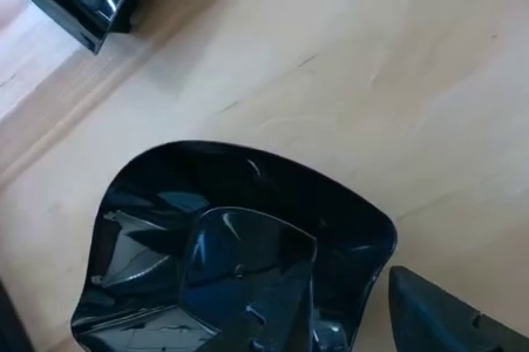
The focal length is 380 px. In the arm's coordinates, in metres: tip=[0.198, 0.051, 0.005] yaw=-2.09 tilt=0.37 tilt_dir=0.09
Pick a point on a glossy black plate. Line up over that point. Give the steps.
Glossy black plate: pixel (211, 276)
Spot straight below the gripper: (356, 279)
Gap right in the picture ≈ -0.045 m
Gap up in the picture ≈ 0.000 m
Picture right, in the arm's axes = (cos(yaw), sin(yaw)) = (cos(-2.09), sin(-2.09)) = (-0.496, -0.868)
Picture up, in the arm's axes = (-sin(yaw), cos(yaw)) = (0.868, -0.496)
Move = gap right · picture right + gap up · picture up = -0.045 · (-0.496, -0.868) + 0.000 · (0.868, -0.496) = (0.022, 0.039) m
New position = tip + move = (0.198, 0.051) + (0.022, 0.039) = (0.220, 0.090) m
Distance to move = √(0.022² + 0.039²) = 0.045 m
Lined up before moving (within 0.02 m)? 0.045 ≥ 0.02, so no
